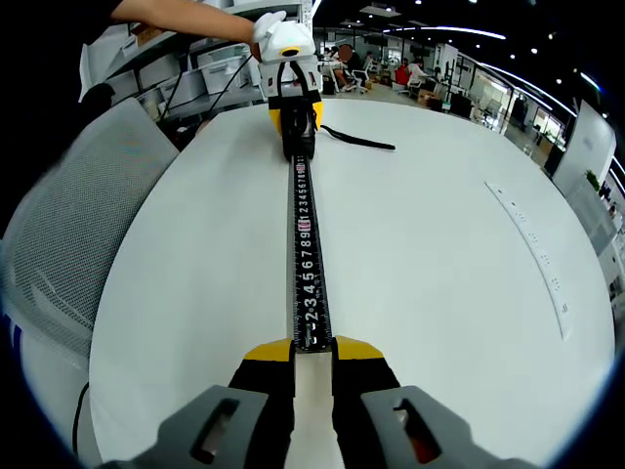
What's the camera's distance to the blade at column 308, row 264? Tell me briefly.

15.8 centimeters, roughly.

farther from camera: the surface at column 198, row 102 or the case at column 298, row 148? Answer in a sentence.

It's the surface at column 198, row 102.

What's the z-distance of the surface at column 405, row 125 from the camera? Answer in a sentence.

The surface at column 405, row 125 sits about 39.0 centimeters away.

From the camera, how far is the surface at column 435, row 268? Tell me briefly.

16.7 centimeters or so.

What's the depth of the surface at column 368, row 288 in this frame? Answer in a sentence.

I'd estimate 15.8 centimeters.

